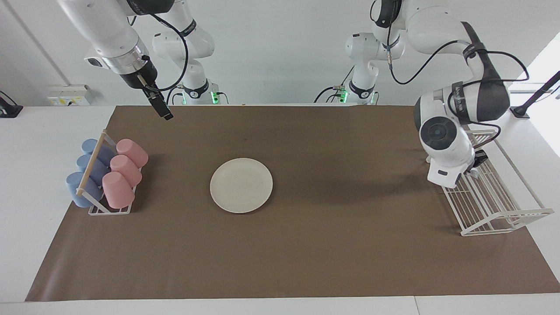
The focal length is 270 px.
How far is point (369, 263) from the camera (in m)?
0.846
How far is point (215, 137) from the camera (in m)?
1.136
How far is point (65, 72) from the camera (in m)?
1.751
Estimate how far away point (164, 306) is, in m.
0.767
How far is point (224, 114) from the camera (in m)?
1.214
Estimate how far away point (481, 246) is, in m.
0.883
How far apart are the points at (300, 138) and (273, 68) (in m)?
0.874
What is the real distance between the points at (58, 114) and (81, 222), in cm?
58.6
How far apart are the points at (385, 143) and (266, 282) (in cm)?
72.0
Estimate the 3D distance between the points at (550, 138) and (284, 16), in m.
1.416
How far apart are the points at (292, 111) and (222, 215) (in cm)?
57.2
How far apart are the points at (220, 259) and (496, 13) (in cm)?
201.3
